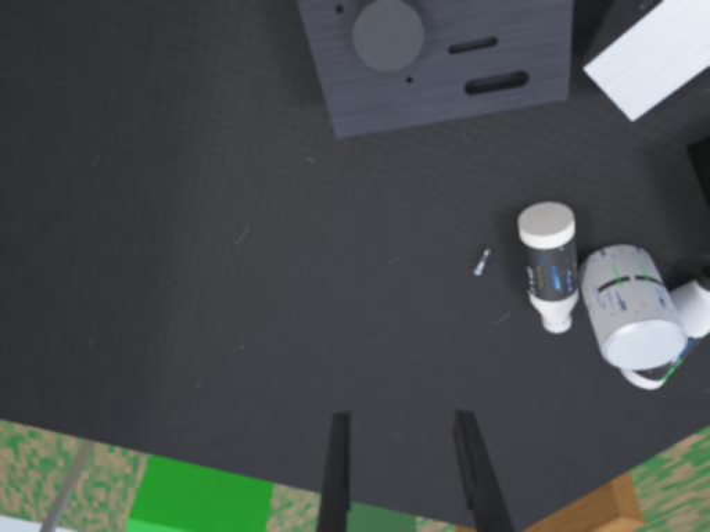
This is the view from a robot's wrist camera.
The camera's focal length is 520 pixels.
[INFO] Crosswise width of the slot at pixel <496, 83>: 0.5 inches
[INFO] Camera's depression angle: 46 deg
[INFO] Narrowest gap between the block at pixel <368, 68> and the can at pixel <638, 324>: 8.3 inches
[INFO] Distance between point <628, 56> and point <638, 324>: 9.3 inches
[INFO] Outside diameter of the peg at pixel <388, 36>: 1.9 inches
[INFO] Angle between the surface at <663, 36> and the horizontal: 0 deg
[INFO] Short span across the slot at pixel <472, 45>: 0.3 inches
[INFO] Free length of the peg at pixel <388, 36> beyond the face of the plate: 0.5 inches
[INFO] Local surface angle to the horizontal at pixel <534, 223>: 90 deg
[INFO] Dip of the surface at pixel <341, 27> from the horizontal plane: 0 deg
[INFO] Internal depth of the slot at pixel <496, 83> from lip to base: 0.5 inches
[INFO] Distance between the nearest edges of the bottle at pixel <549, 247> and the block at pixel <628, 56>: 4.3 inches
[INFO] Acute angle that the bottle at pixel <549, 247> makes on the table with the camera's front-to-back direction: 23 deg
